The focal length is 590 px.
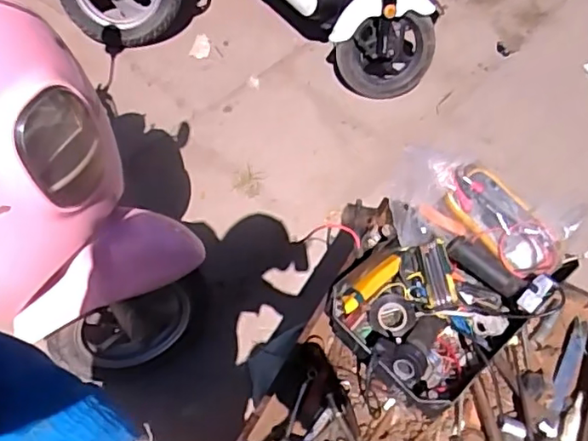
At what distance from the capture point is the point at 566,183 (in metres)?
1.928

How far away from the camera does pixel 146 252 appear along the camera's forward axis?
1228mm

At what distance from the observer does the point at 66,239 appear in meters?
1.019

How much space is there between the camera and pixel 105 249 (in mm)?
1170

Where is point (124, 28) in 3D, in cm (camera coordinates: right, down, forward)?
(-57.9, -65.6, 199.6)

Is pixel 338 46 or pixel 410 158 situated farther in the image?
pixel 338 46

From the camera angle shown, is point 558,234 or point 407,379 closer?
point 407,379

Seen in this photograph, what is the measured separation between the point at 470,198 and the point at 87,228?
0.661 metres

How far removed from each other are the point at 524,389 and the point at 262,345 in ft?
2.689

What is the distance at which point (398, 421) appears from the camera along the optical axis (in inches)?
30.68

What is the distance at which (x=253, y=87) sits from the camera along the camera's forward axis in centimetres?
205.6

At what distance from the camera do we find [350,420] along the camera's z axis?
0.759 metres

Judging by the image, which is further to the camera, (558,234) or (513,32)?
(513,32)

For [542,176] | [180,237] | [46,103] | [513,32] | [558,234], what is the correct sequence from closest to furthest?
[558,234], [46,103], [180,237], [542,176], [513,32]

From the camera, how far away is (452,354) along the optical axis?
31.38 inches

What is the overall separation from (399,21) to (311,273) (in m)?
0.903

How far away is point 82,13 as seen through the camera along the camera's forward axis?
1.938 meters

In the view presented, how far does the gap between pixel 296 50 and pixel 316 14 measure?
0.532ft

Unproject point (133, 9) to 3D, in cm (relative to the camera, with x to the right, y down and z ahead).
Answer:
(-54.1, -70.8, 196.1)

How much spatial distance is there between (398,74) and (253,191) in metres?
0.697

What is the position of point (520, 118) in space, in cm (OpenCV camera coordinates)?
(80.4, -36.1, 209.9)

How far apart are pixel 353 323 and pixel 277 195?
1.075m

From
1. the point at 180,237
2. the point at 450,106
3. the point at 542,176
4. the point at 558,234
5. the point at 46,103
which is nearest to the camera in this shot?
the point at 558,234
